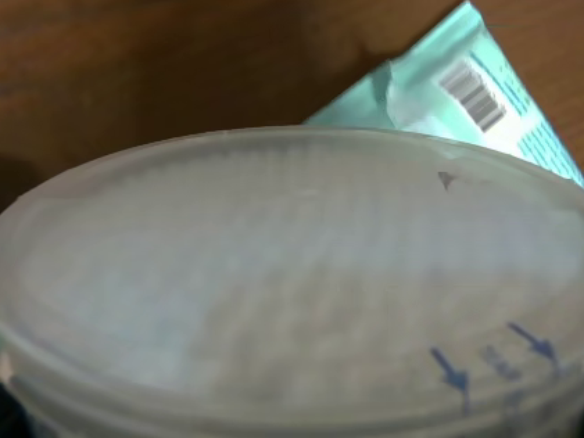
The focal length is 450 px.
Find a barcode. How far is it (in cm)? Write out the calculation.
Position in the image: (465, 85)
Opposite edges: (451, 69), (498, 120)
Size in pixels = √((498 - 451)² + (120 - 69)²) = 69 px
True size ≈ 2.4 cm
Distance = focal length × true size / size in pixels = 450 × 2.4 / 69 = 15.7 cm
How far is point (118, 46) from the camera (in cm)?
15.6
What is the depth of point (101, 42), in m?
0.155
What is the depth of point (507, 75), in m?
0.156
